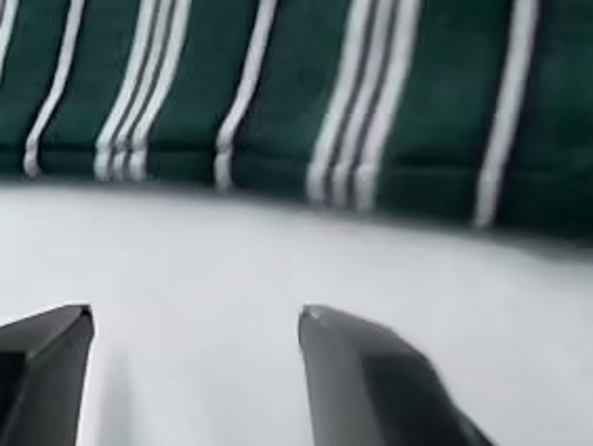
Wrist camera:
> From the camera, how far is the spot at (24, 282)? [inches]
Looks like 5.2 in.
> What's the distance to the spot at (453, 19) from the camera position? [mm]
The camera is 117 mm from the spot at (453, 19).
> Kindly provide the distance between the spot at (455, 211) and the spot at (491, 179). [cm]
They're about 0.7 cm apart.
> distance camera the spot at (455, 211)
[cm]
The camera is 11.2 cm from the spot at (455, 211).
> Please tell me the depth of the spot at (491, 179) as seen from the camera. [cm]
It's roughly 11.1 cm from the lens.
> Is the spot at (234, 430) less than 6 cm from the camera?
No.
